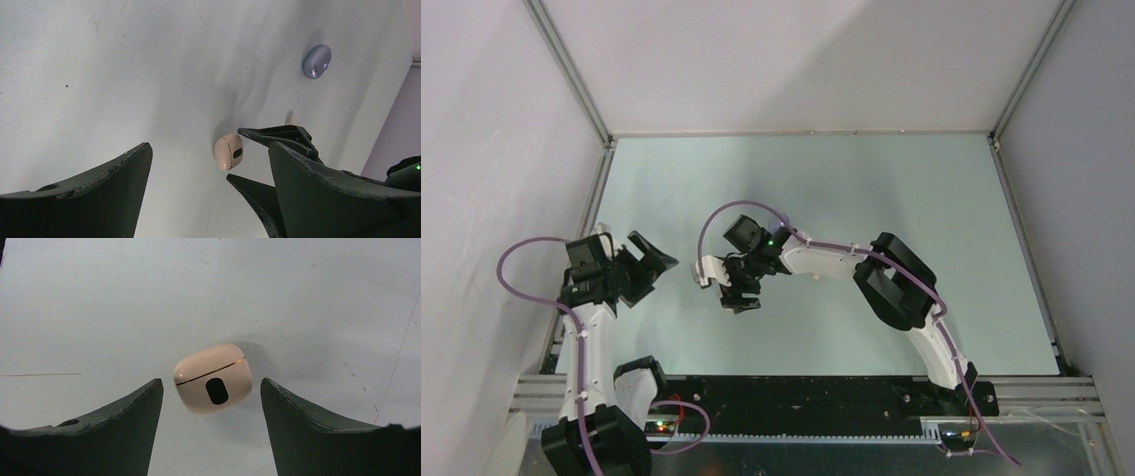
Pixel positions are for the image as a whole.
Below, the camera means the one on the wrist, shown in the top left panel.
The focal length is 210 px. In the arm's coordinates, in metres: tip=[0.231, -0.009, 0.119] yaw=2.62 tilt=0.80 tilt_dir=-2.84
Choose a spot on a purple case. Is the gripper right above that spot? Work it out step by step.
Purple case: at (317, 61)
Going straight down, the gripper lands at: (151, 111)
Offset right in the image: about 0.287 m
Offset up in the image: about 0.046 m
Image right, in the arm's axes = (cos(yaw), sin(yaw)) = (cos(2.62), sin(2.62)) = (-0.867, 0.498)
Image up, in the arm's axes = (-sin(yaw), cos(yaw)) = (-0.498, -0.867)
Move = offset right * image right + offset up * image up = 0.287 * (-0.867, 0.498) + 0.046 * (-0.498, -0.867) = (-0.272, 0.103) m
New position = tip + move = (0.231, -0.009) + (-0.272, 0.103) = (-0.041, 0.094) m
Length of the move = sqrt((-0.272)^2 + 0.103^2) = 0.291 m
Lined up (within 0.02 m)? 0.291 >= 0.02, so no
